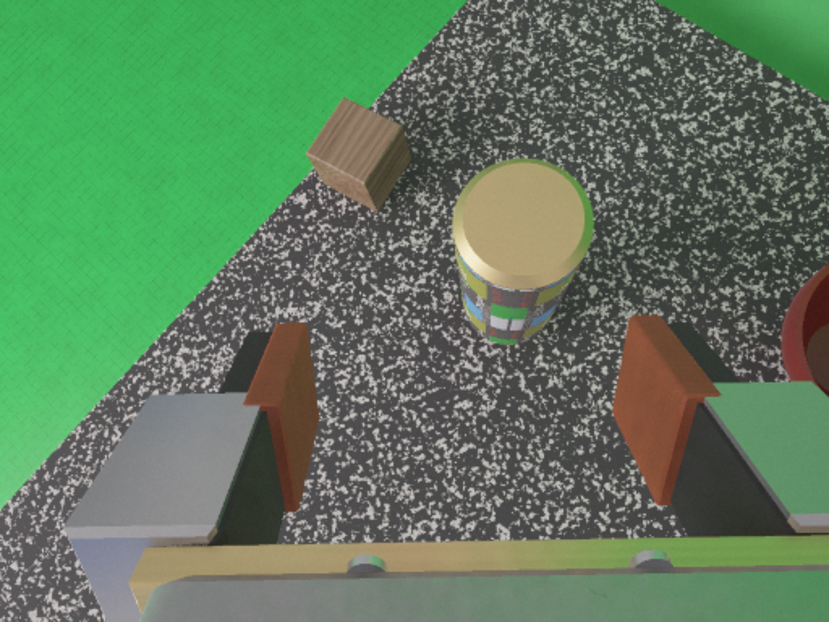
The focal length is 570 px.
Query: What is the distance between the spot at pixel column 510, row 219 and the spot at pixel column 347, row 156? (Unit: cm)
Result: 15 centimetres
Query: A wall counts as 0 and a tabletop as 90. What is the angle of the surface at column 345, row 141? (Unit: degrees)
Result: 90°
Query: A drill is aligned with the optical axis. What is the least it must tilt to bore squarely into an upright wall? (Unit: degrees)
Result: 75°
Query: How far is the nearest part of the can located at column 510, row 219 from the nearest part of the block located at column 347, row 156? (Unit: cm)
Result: 7 centimetres
